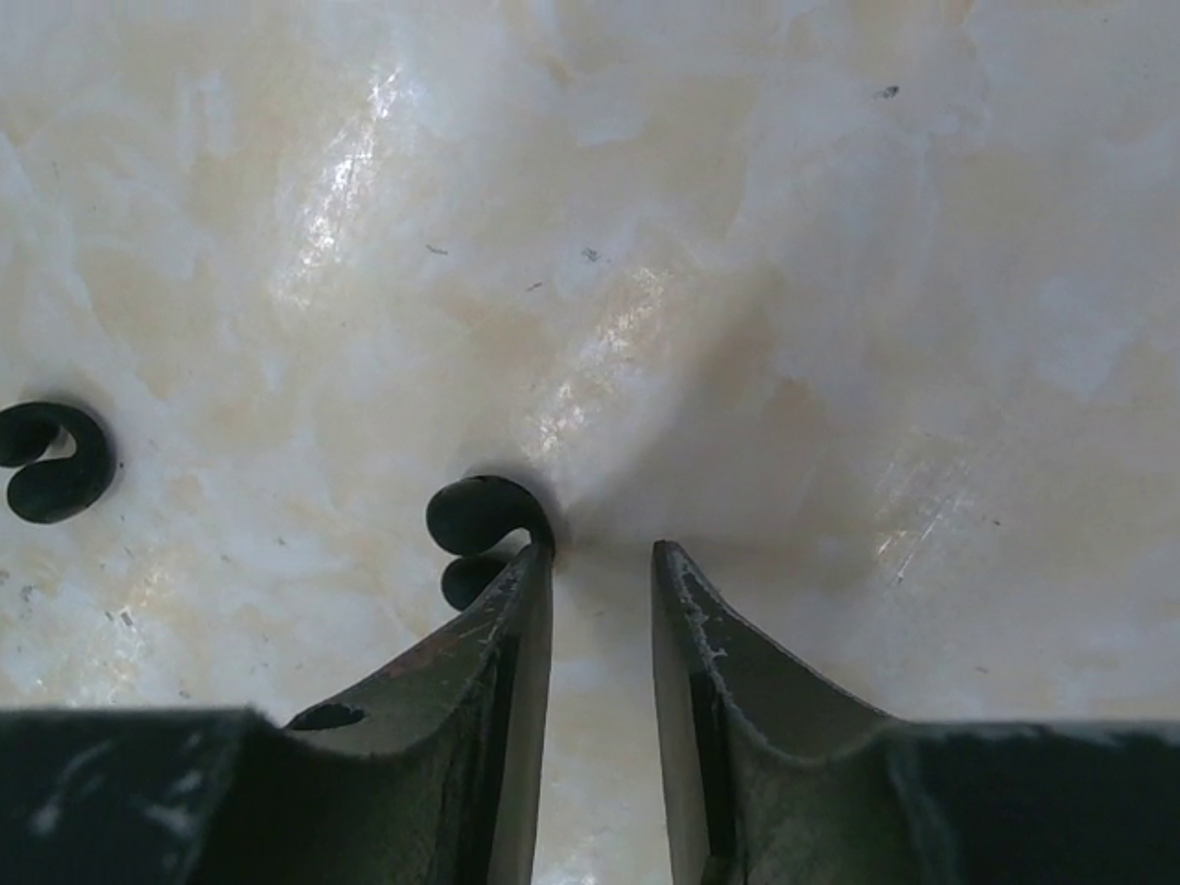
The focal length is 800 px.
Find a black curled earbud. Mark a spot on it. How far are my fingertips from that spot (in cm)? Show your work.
Where the fingertips would meet: at (602, 558), depth: about 14.9 cm
Black curled earbud: at (56, 487), depth: about 16.7 cm
Forward = object depth - fingertip depth = 16.7 - 14.9 = 1.8 cm
Right of the fingertips: about -11.6 cm
Down from the fingertips: about -1.2 cm
Distance = sqrt(forward^2 + right^2 + down^2) = sqrt(1.8^2 + (-11.6)^2 + (-1.2)^2) = 11.8 cm
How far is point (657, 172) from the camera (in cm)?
13.6
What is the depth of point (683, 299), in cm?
14.0
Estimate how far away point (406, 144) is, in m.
0.144
